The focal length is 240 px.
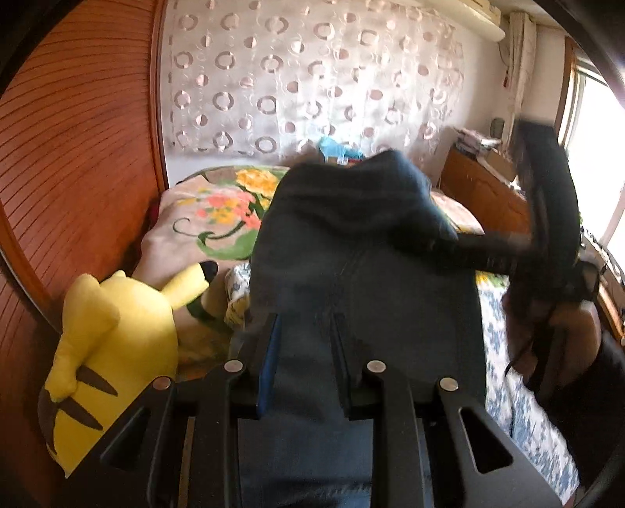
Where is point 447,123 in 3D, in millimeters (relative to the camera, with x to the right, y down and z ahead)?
(1170, -1158, 1503)

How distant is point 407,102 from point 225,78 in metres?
1.332

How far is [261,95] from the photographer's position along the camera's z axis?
135.0 centimetres

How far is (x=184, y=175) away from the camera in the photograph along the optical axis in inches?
65.39

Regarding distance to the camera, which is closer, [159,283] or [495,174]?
[159,283]

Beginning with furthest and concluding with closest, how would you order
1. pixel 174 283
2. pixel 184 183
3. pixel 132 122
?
pixel 184 183
pixel 132 122
pixel 174 283

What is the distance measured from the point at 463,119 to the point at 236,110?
1.840 meters

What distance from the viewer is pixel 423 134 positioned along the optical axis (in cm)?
158.0

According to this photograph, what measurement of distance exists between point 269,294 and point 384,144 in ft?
6.258

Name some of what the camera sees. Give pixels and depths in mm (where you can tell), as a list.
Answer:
- yellow stuffed toy [113,352]: 232 mm
- ribbed red-brown wooden panel [78,156]
- sheer white curtain [313,78]: 1303 mm
- blue denim pants [363,250]

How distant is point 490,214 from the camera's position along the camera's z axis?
1.370 metres

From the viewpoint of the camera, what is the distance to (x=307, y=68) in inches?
48.95

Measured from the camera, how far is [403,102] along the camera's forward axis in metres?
1.417

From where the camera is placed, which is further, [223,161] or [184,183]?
[223,161]

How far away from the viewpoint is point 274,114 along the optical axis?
4.800 feet

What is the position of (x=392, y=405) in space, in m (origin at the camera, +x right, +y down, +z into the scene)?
(0.024, 0.040, 0.057)

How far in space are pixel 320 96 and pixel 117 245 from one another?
155.5 cm

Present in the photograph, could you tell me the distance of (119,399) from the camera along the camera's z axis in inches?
7.94
